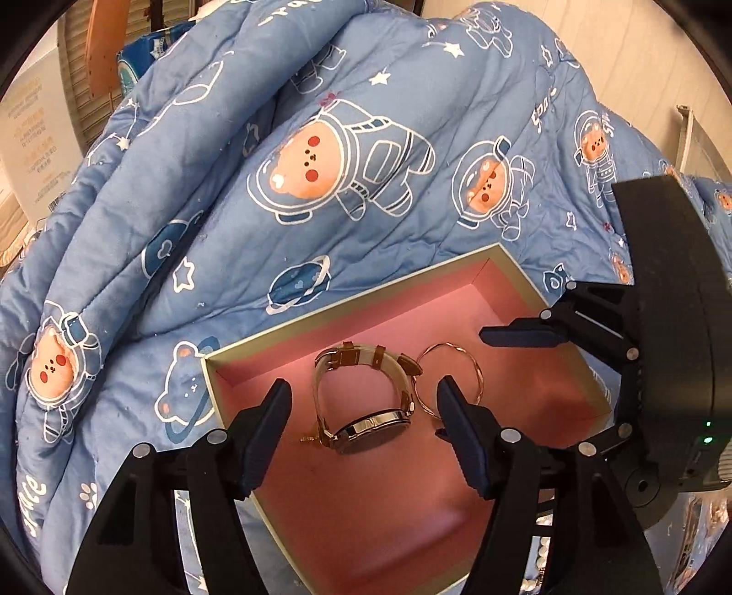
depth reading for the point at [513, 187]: 20.2 centimetres.
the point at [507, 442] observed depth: 6.9 centimetres.
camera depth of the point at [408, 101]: 12.9 centimetres.
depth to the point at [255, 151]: 16.5 centimetres.
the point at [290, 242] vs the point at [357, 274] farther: The point at [357, 274].
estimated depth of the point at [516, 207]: 21.6 centimetres.
